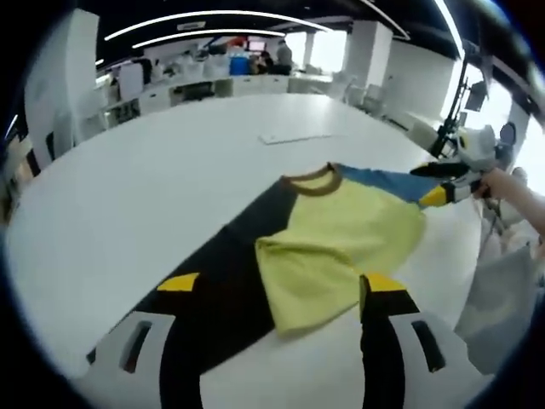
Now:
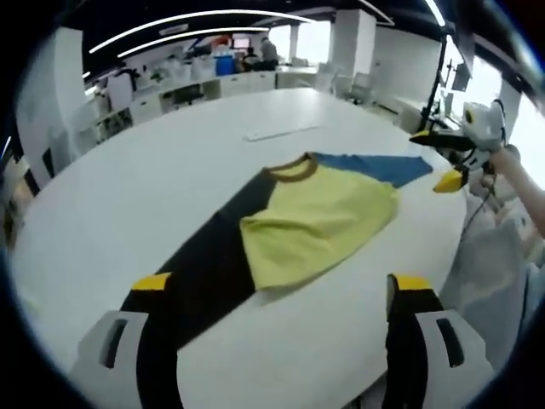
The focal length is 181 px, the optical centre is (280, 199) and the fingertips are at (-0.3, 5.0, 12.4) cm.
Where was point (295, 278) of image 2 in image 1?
[319, 317]
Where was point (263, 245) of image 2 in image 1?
[283, 274]
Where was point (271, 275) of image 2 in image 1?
[293, 313]
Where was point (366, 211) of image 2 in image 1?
[393, 236]
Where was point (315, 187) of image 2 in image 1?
[340, 203]
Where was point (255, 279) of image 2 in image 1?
[275, 316]
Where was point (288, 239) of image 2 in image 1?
[312, 266]
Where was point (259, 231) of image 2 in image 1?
[278, 255]
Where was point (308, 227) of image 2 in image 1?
[335, 253]
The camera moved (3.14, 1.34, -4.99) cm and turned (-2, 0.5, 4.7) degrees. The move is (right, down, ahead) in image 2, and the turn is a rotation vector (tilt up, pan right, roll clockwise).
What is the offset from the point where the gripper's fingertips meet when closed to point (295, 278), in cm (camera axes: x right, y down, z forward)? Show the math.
In image 1: (319, 317)
Lens distortion: too large to triangulate
Depth by eye ≈ 21.3 cm
Right of the camera ≈ 1.9 cm
Down from the camera ≈ 9.9 cm
Offset = (right, down, depth) − fingertips = (1.9, 9.9, 21.3) − (-0.3, 5.0, 12.4) = (2.2, 4.9, 8.9) cm
Between the fingers? no
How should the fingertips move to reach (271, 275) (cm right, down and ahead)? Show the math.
In image 1: (293, 313)
Lens distortion: too large to triangulate
Depth by eye ≈ 20.5 cm
Right of the camera ≈ -1.0 cm
Down from the camera ≈ 9.2 cm
Offset = (right, down, depth) − fingertips = (-1.0, 9.2, 20.5) − (-0.3, 5.0, 12.4) = (-0.7, 4.2, 8.1) cm
Between the fingers? no
